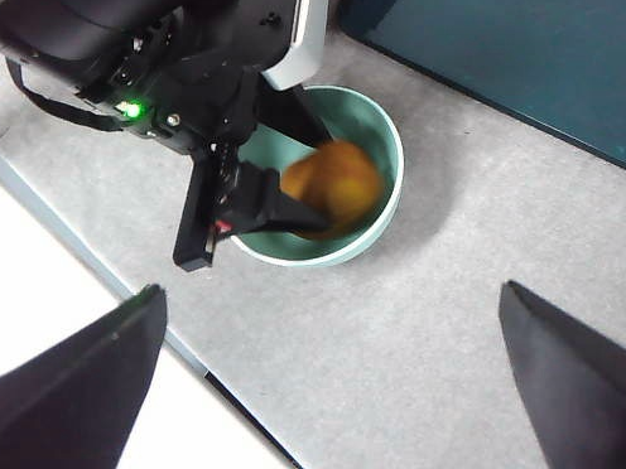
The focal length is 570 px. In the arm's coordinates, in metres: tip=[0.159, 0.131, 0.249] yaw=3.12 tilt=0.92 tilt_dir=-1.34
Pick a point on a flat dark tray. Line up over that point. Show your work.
Flat dark tray: pixel (538, 20)
Spot straight below the gripper: (458, 415)
Error right in the picture ≈ 0.082 m
Error up in the picture ≈ 0.254 m
Picture right, in the arm's axes = (cos(yaw), sin(yaw)) = (cos(3.12), sin(3.12)) = (-1.000, 0.022)
Picture up, in the arm's axes = (-sin(yaw), cos(yaw)) = (-0.022, -1.000)
Move = error right × picture right + error up × picture up = 0.082 × (-1.000, 0.022) + 0.254 × (-0.022, -1.000) = (-0.088, -0.252) m
Goal = tip + move = (0.159, 0.131) + (-0.088, -0.252) = (0.071, -0.121) m
Length of the move = √((-0.088)² + (-0.252)²) = 0.267 m
Already lined up (within 0.02 m)? 0.267 ≥ 0.02, so no
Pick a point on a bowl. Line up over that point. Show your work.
Bowl: pixel (380, 148)
Spot straight below the gripper: (458, 415)
Error right in the picture ≈ -0.029 m
Error up in the picture ≈ 0.154 m
Picture right, in the arm's axes = (cos(yaw), sin(yaw)) = (cos(3.12), sin(3.12)) = (-1.000, 0.022)
Picture up, in the arm's axes = (-sin(yaw), cos(yaw)) = (-0.022, -1.000)
Move = error right × picture right + error up × picture up = -0.029 × (-1.000, 0.022) + 0.154 × (-0.022, -1.000) = (0.026, -0.155) m
Goal = tip + move = (0.159, 0.131) + (0.026, -0.155) = (0.185, -0.024) m
Length of the move = √(0.026² + (-0.155)²) = 0.157 m
Already lined up (within 0.02 m)? 0.157 ≥ 0.02, so no
